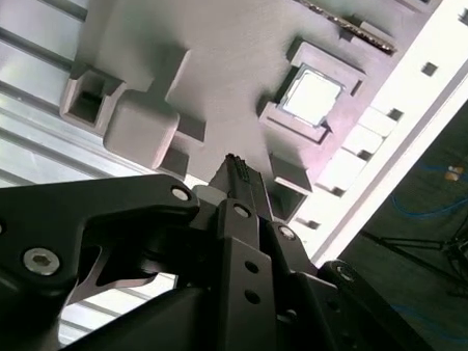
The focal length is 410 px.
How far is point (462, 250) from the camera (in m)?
1.31
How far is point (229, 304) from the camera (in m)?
0.08
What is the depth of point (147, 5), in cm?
28.9
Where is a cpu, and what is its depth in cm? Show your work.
Pixel: (310, 95)
Edge pixels: (298, 118), (323, 76)
Span in pixels = sqrt((323 - 298)^2 + (118 - 76)^2) = 49 px
Actual span ≈ 3.4 cm
Distance = focal length * actual span / span in pixels = 410 * 3.4 / 49 = 28.4 cm
